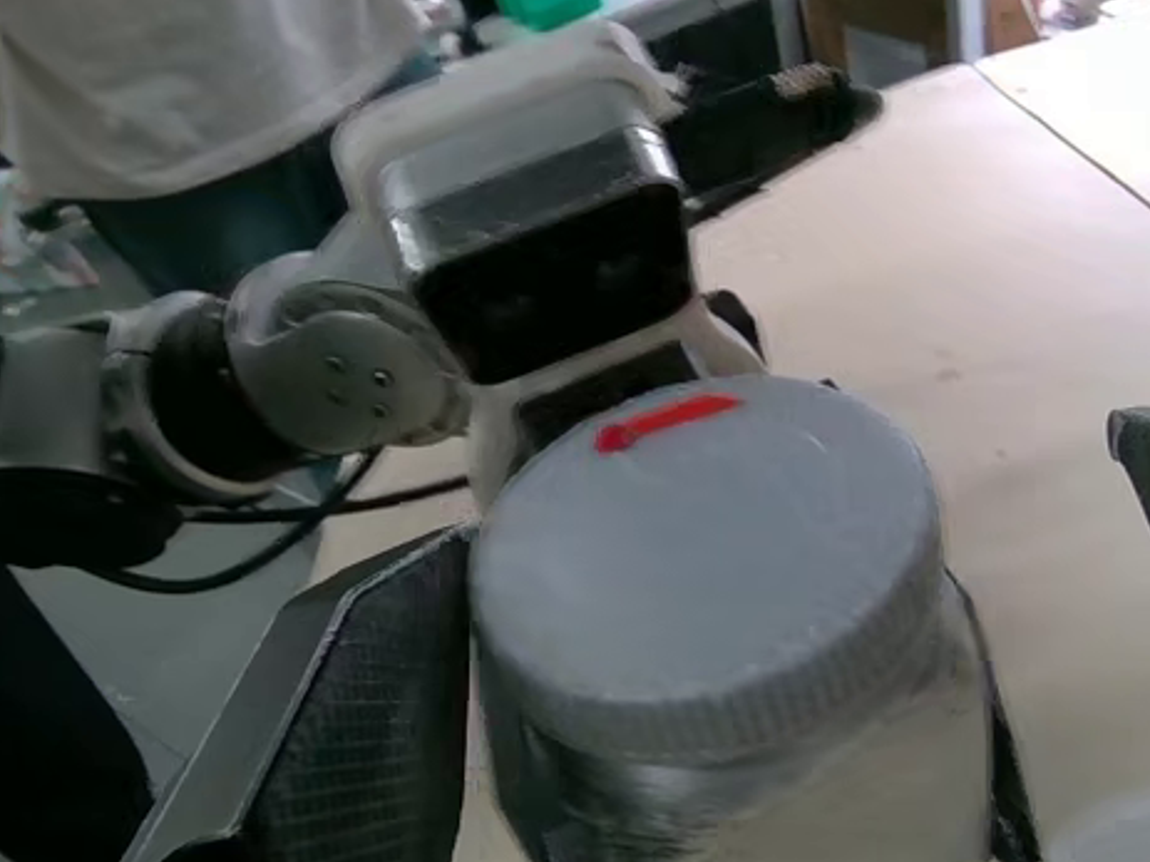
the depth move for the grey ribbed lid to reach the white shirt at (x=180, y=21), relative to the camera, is farther
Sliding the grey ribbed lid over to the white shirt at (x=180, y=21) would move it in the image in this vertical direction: up.
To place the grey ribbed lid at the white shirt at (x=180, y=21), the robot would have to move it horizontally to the left in the image.
